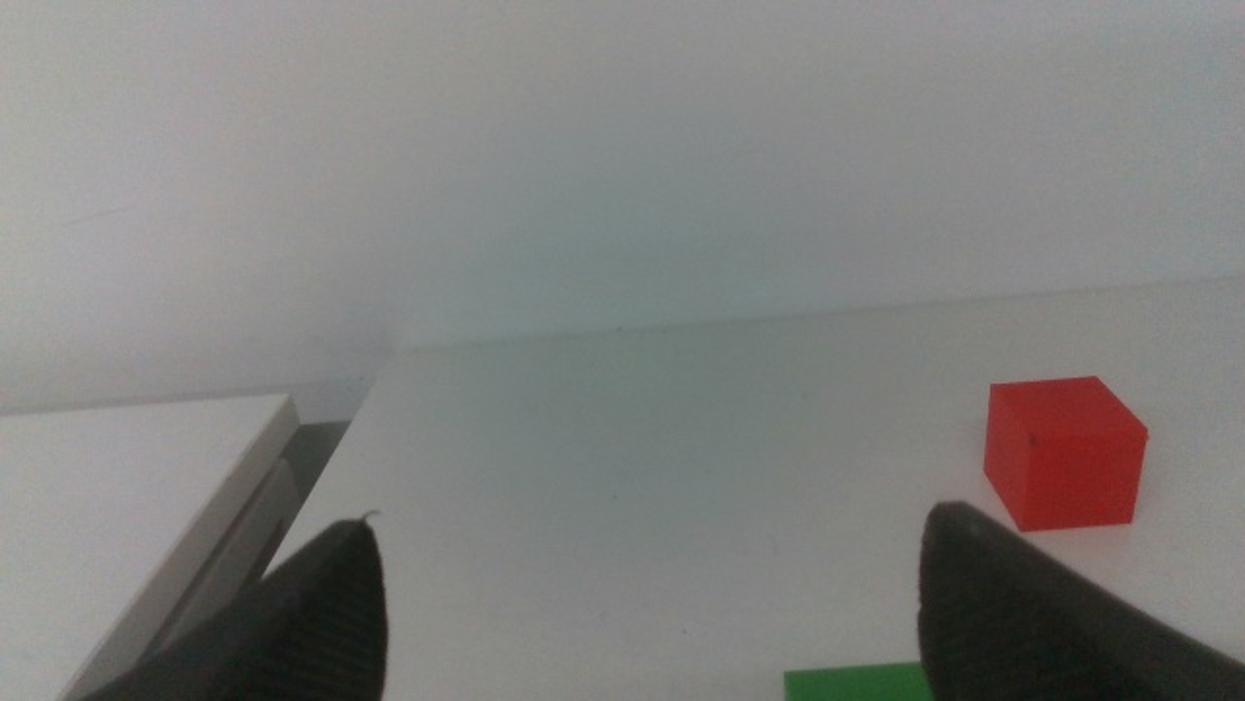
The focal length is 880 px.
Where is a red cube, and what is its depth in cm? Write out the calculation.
Position in the image: (1065, 435)
Edges: (986, 459), (1145, 447)
Size in pixels = √((1145 - 986)² + (459 - 447)²) = 159 px
Actual size ≈ 7.2 cm
Depth = focal length × actual size / size in pixels = 880 × 7.2 / 159 = 39.8 cm
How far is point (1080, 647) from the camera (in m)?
0.082
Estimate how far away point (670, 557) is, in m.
0.423
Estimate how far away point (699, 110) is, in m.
0.591
